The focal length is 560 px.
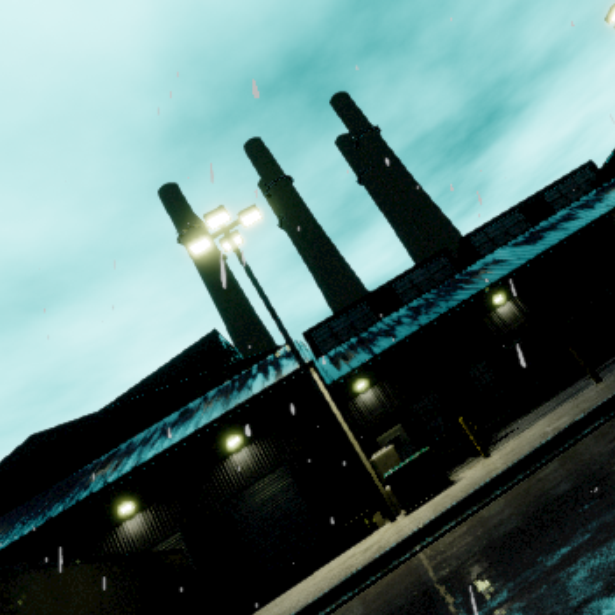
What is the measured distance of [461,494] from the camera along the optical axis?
1118 centimetres

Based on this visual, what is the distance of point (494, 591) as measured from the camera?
5.39 meters

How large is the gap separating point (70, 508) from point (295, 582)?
9.37 m

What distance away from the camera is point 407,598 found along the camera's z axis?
24.3 ft

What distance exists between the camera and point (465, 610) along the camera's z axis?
544cm

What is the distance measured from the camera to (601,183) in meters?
35.9

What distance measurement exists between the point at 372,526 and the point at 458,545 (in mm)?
15970

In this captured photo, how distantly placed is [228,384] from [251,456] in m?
3.21

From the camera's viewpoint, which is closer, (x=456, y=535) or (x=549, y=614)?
(x=549, y=614)

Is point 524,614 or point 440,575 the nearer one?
point 524,614

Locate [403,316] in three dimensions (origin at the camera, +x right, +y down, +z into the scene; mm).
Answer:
(5268, 395, 29674)

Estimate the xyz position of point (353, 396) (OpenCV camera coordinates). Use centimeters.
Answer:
(264, 477, 3094)

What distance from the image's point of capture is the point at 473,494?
10.4 meters

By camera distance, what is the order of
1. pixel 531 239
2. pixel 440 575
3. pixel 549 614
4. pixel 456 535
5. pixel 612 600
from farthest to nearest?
pixel 531 239
pixel 456 535
pixel 440 575
pixel 549 614
pixel 612 600

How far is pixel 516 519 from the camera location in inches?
299

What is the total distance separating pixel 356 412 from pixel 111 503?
12.5m

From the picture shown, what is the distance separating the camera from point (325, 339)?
35260mm

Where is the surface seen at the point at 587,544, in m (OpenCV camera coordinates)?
(2.48, 2.06, 4.93)

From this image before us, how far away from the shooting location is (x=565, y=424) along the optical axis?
36.8 ft

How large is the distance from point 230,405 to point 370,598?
11.6m

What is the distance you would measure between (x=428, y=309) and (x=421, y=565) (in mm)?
20002

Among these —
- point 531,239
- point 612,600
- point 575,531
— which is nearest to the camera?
point 612,600

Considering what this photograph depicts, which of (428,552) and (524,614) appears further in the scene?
(428,552)
